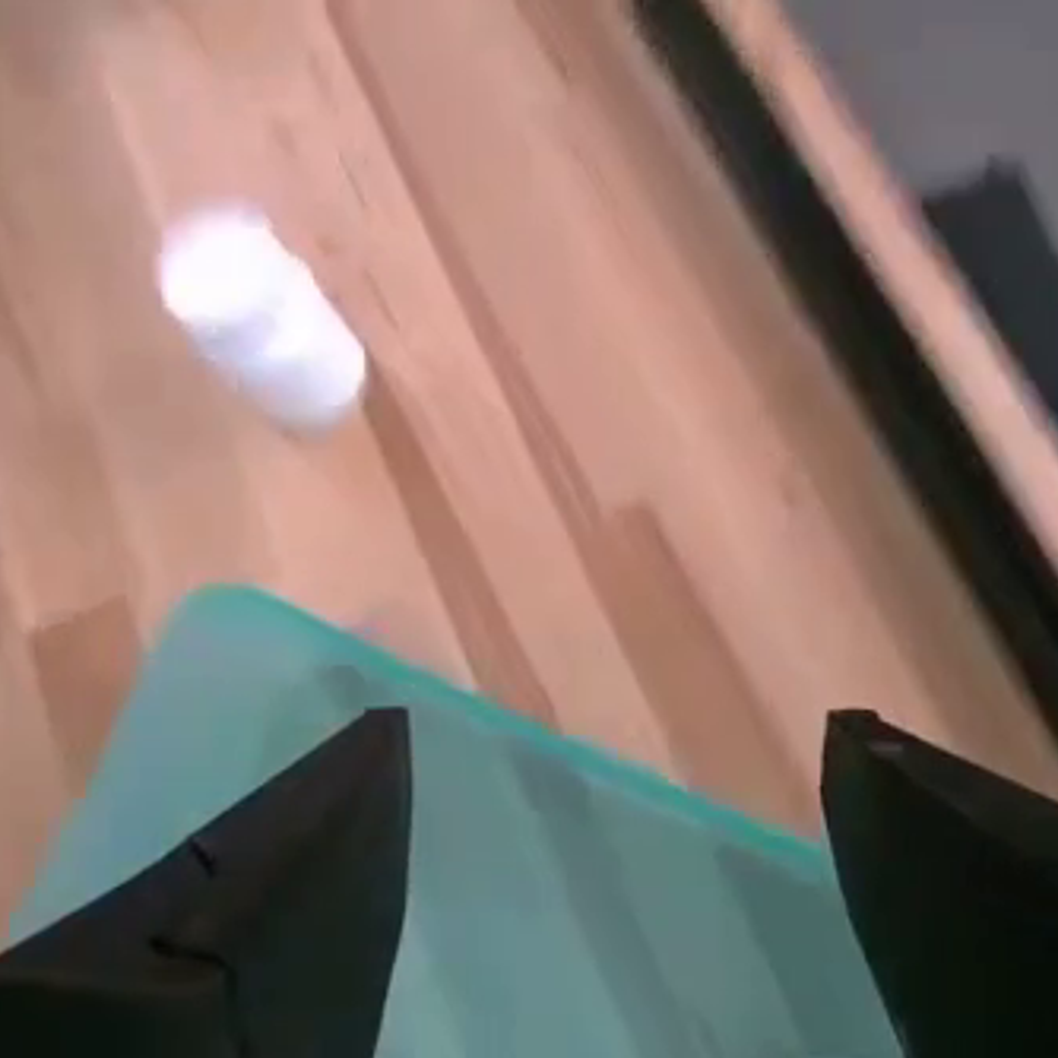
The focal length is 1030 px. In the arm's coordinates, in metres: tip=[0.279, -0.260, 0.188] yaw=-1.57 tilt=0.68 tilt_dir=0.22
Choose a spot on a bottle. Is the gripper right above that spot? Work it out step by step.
Bottle: at (274, 337)
Going straight down, the gripper lands at: (687, 835)
Error right in the picture ≈ -0.107 m
Error up in the picture ≈ 0.131 m
Picture right, in the arm's axes = (cos(yaw), sin(yaw)) = (cos(-1.57), sin(-1.57)) = (0.001, -1.000)
Picture up, in the arm's axes = (-sin(yaw), cos(yaw)) = (1.000, 0.001)
Move = error right · picture right + error up · picture up = -0.107 · (0.001, -1.000) + 0.131 · (1.000, 0.001) = (0.131, 0.107) m
Goal = tip + move = (0.279, -0.260) + (0.131, 0.107) = (0.410, -0.153) m
Length of the move = √(0.131² + 0.107²) = 0.169 m
Lined up (within 0.02 m)? 0.169 ≥ 0.02, so no
